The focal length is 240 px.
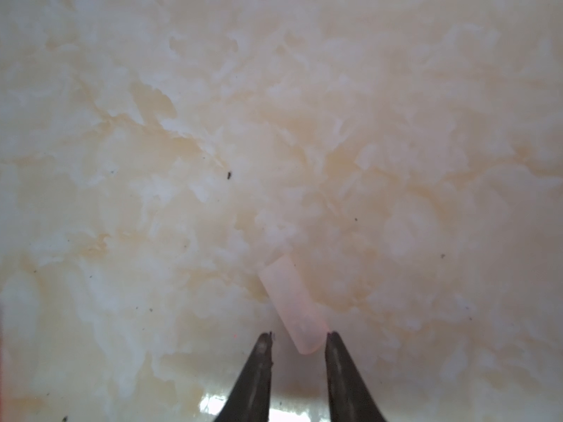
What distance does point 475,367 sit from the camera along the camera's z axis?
0.10 metres

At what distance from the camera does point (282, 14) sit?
120 mm

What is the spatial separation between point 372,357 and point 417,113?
4.17 inches

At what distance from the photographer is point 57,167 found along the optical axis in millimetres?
129

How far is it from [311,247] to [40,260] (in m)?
0.13

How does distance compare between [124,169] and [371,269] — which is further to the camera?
[124,169]

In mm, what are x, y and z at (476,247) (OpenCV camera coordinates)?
(86, 15, 99)

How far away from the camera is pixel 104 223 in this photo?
123 millimetres

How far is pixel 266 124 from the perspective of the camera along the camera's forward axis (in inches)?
4.57

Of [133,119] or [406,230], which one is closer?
[406,230]

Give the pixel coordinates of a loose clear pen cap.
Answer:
[287,295]

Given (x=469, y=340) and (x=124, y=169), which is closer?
(x=469, y=340)

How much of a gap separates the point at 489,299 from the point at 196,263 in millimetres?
132

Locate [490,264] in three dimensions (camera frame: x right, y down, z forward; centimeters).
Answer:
(9.2, 2.2, 9.7)

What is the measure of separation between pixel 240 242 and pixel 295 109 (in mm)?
65

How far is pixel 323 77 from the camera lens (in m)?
0.11

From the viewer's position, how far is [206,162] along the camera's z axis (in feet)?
0.39

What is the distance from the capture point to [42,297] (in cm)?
12.4
